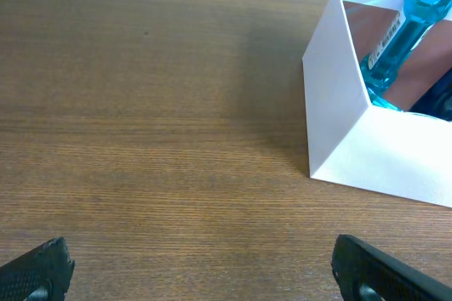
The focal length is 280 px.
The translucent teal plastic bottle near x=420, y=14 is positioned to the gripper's right.
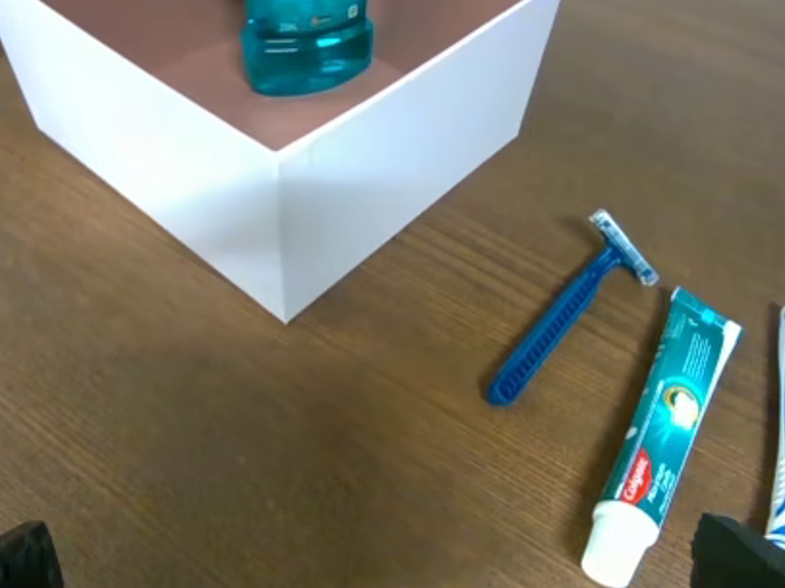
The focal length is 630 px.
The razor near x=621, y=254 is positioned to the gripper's right.
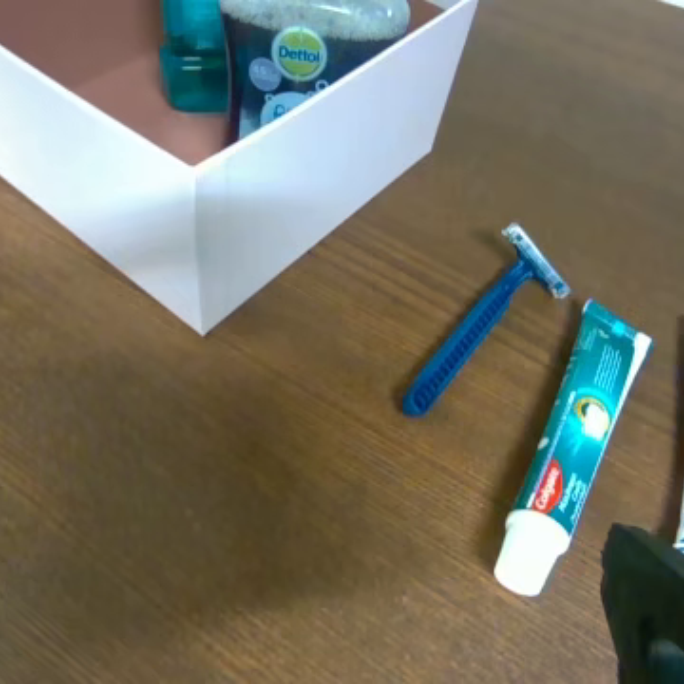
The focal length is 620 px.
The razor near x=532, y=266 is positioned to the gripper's right.
